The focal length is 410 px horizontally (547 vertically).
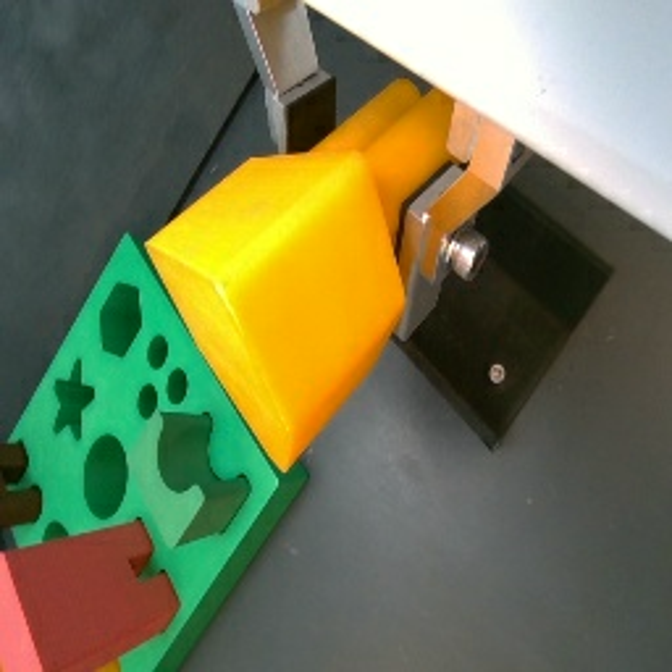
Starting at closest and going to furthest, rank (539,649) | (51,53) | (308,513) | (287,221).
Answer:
(287,221), (539,649), (308,513), (51,53)

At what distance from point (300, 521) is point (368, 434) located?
0.077 metres

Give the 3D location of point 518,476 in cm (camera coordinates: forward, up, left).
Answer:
(27.4, -6.9, -12.8)

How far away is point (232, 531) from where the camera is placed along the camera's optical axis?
29.4 centimetres

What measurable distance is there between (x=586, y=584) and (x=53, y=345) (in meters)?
0.487

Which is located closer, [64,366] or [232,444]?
[232,444]

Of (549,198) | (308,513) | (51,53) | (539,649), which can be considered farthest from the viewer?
(51,53)

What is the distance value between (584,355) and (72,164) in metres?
0.439

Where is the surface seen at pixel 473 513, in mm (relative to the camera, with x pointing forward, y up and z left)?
(282, -90, -100)

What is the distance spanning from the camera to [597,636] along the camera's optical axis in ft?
0.812

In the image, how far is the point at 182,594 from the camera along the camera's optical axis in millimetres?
303

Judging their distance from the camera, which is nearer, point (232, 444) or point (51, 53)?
point (232, 444)

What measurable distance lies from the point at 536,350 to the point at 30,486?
0.433 m

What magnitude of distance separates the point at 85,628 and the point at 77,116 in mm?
317

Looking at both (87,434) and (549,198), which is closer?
(549,198)

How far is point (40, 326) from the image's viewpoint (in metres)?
0.411

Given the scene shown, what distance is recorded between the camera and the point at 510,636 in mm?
264

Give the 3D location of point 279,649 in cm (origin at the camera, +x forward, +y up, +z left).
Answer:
(32.2, -18.4, 3.8)

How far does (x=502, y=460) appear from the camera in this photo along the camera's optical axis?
10.97 inches

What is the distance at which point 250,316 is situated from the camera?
0.298 feet

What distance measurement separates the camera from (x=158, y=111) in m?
0.382

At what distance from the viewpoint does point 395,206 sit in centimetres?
12.8

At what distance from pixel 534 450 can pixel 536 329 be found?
61 mm
